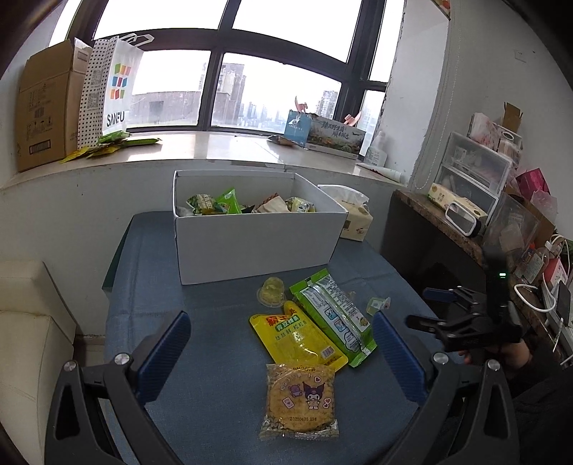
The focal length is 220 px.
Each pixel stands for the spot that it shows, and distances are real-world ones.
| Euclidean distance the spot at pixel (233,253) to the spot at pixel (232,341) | 13cm |
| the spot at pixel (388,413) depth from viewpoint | 20cm |
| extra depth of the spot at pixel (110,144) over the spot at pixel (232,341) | 16cm |
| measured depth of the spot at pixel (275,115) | 97cm |
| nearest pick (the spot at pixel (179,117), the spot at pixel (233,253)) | the spot at pixel (233,253) |
